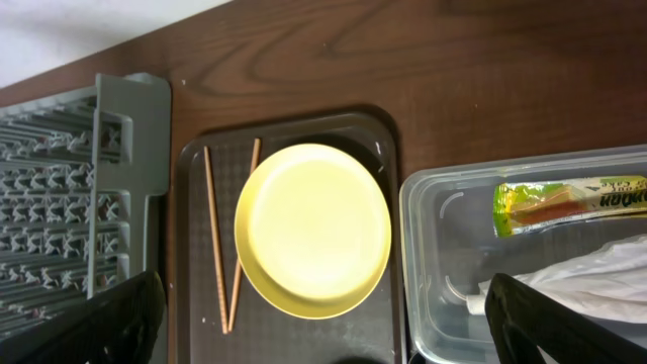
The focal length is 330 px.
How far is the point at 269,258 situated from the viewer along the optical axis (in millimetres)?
391

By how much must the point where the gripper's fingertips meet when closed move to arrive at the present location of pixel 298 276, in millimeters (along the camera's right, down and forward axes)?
(-25, 75, 280)

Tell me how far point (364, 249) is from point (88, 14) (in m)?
0.504

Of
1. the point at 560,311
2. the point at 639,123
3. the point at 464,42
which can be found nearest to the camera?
the point at 560,311

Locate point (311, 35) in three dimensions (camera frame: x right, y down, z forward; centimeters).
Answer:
(-1.0, -17.3, 39.1)

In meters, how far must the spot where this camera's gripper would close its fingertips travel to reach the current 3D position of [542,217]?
0.246

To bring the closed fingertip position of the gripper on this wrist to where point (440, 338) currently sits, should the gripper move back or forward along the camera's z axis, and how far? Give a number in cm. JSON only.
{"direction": "forward", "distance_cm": 17.7}

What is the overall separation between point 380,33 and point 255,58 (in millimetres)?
164

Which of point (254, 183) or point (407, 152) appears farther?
point (254, 183)

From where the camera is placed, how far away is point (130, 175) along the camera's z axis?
0.424 metres

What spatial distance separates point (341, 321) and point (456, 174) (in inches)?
7.62

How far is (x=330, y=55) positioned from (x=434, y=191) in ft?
0.640

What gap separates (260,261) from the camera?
39.4cm

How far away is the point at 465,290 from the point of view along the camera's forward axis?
30.3cm

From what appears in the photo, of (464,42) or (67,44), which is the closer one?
(464,42)

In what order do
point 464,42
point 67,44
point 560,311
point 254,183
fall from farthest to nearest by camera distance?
point 67,44 > point 254,183 > point 464,42 > point 560,311

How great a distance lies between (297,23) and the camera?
400mm

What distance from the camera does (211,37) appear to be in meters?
0.457

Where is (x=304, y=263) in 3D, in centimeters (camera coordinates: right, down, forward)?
(-1.8, 9.4, 37.3)

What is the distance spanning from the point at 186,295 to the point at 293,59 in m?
0.340

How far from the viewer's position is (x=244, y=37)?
43.3cm

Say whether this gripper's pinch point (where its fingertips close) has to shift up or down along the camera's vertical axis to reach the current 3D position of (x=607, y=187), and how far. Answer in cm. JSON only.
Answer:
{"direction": "up", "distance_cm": 2.9}

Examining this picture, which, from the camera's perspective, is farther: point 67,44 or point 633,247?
point 67,44

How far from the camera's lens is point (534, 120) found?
293mm

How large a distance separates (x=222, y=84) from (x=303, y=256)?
254 mm

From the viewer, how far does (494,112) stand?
306 mm

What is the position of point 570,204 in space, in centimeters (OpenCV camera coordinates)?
(19.8, 1.9, 25.7)
